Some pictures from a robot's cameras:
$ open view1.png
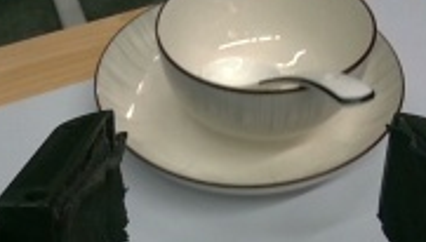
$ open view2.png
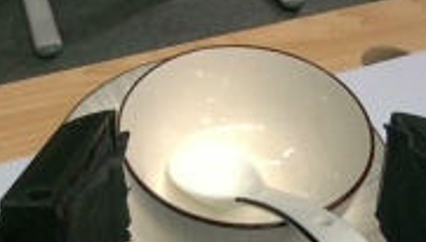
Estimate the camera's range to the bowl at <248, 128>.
That's 28.0 centimeters.

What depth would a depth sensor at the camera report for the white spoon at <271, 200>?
20.1 centimeters or so.

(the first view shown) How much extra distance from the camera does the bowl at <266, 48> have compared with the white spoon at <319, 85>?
Around 10.7 centimeters, I think.

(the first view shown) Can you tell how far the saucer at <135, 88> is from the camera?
Its depth is about 31.5 centimeters.

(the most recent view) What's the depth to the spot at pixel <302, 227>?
It's about 17.7 centimeters away.

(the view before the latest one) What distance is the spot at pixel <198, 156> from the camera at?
The camera is 28.6 centimeters from the spot at pixel <198, 156>.

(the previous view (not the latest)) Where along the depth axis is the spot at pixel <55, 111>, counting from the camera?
Maybe 33.0 centimeters.

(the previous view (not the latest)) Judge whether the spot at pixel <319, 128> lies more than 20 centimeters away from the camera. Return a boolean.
True

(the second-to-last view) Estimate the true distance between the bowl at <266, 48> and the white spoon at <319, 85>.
Looks like 11.2 centimeters.

